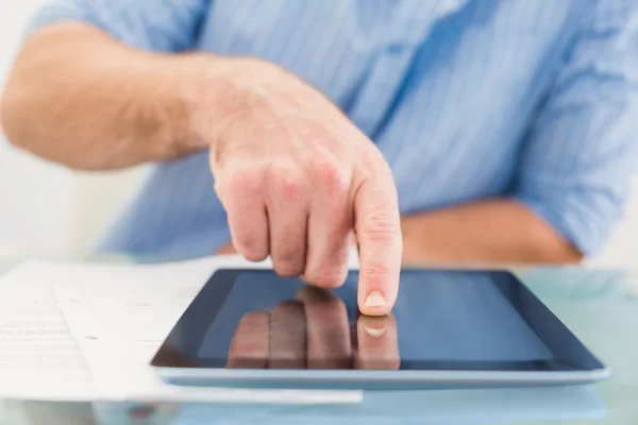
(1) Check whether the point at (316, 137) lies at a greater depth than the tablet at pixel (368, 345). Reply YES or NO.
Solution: YES
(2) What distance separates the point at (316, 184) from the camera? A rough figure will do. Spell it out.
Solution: forty-three centimetres
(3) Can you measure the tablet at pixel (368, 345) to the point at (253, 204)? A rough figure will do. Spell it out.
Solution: ten centimetres
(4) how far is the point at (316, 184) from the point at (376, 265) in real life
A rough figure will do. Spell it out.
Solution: five centimetres
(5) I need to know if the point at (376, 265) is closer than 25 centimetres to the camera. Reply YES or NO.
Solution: NO
